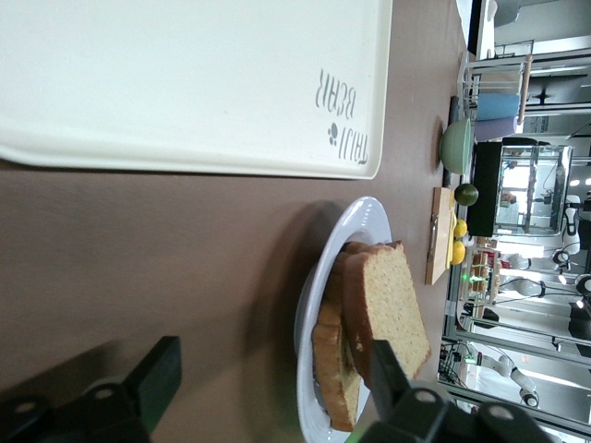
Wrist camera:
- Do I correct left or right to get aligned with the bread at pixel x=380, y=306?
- Right.
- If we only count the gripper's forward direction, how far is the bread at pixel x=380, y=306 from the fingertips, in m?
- 0.095 meters.
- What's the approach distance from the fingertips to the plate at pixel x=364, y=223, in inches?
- 6.3 inches.
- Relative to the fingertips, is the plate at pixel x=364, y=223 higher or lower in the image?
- Higher.
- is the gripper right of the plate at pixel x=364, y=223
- No.
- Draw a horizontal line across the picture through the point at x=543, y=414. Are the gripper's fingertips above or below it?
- Above.
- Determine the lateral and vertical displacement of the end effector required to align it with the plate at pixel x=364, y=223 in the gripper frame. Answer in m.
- Right by 0.069 meters, up by 0.050 meters.
